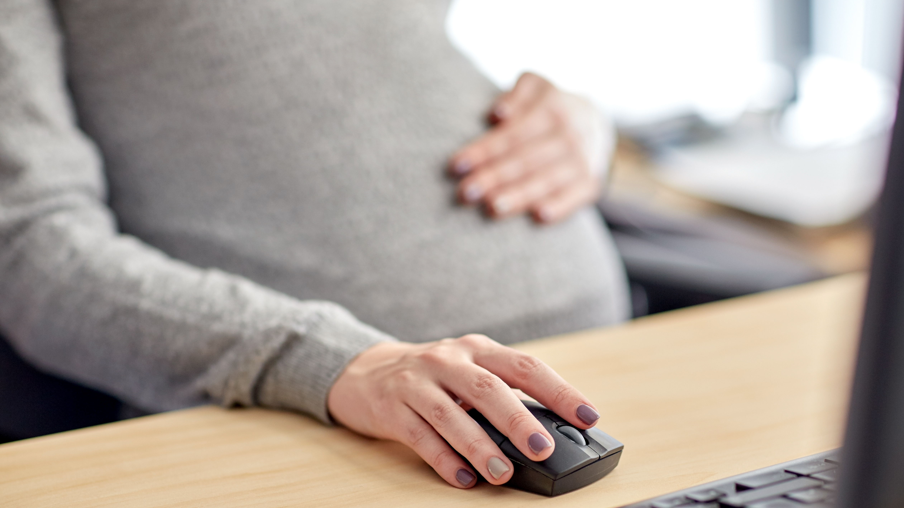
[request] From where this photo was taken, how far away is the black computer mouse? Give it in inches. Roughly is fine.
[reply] 29 inches.
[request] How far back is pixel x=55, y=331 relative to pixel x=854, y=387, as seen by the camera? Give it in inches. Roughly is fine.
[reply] 15 inches.
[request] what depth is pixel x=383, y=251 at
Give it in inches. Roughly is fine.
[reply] 42 inches.
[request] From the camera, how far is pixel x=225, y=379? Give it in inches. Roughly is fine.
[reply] 34 inches.
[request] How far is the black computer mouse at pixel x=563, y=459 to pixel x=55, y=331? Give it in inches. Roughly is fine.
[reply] 15 inches.
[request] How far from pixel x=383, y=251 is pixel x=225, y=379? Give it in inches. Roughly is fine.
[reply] 9 inches.
